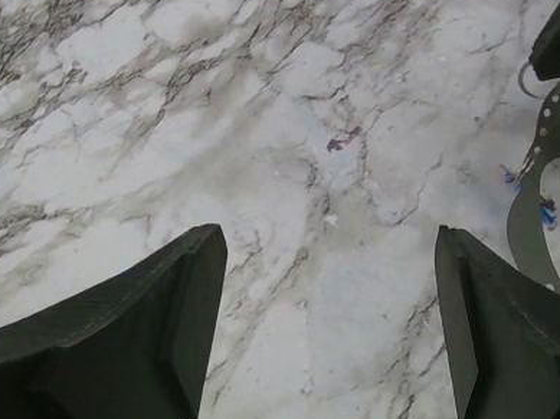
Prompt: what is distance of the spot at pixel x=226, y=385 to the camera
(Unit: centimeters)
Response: Around 32.3 centimeters

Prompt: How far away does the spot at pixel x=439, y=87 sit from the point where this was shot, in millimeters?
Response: Around 348 millimeters

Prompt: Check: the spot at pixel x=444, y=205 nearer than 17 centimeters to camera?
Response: No

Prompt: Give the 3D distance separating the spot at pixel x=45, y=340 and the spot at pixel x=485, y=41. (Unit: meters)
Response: Around 0.342 meters

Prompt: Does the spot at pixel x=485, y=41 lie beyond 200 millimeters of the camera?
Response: Yes

